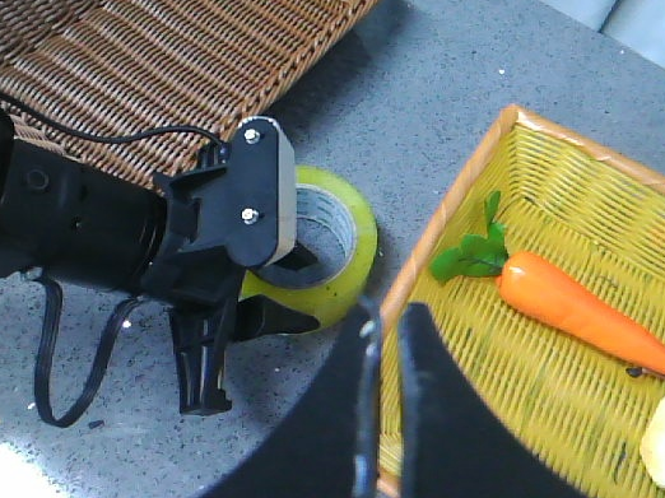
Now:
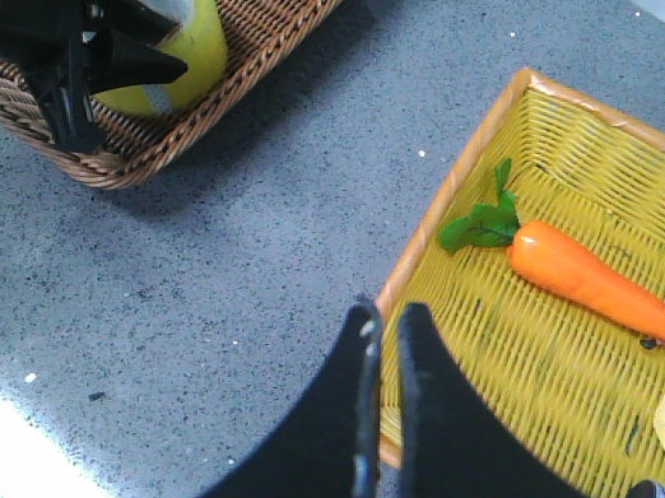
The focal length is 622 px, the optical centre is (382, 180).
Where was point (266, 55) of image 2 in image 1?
[265, 92]
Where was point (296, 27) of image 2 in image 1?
[293, 65]
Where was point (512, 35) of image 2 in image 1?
[501, 72]
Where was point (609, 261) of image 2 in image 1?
[596, 291]
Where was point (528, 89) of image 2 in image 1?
[515, 125]
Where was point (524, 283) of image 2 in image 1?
[513, 312]
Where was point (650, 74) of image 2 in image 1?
[634, 109]
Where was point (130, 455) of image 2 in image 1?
[127, 482]
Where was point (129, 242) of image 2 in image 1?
hidden
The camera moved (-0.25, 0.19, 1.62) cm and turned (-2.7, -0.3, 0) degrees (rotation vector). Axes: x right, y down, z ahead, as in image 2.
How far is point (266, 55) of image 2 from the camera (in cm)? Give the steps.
Match in image 1: (265, 92)
Lens distortion: small
Without the rotation = (265, 92) rotated by (2.7, 0.3, 0) degrees = (267, 62)
Shift in y = 62 − 55 = 7 px, too small to triangulate
Depth by eye ≈ 43.7 cm
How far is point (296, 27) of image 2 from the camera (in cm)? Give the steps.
Match in image 1: (293, 65)
Lens distortion: small
Without the rotation = (293, 65) rotated by (2.7, 0.3, 0) degrees = (295, 34)
Shift in y = 34 − 27 = 7 px, too small to triangulate
Depth by eye ≈ 45.4 cm
